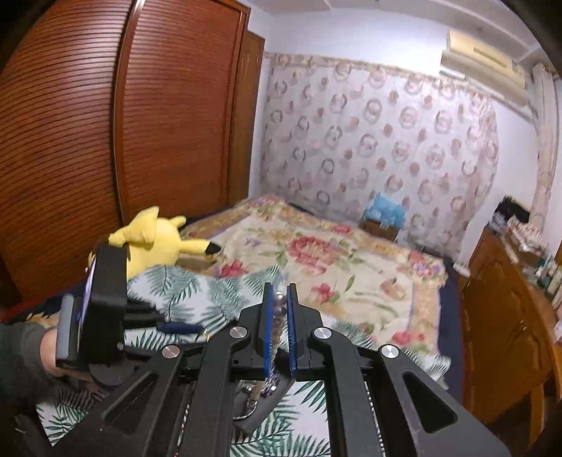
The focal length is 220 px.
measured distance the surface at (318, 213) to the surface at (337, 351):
2.16 m
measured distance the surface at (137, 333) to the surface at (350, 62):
2.25 m
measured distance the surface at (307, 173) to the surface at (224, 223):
1.21 m
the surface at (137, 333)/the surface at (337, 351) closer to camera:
the surface at (337, 351)
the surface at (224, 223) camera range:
1.16 m
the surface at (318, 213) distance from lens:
2.18 m
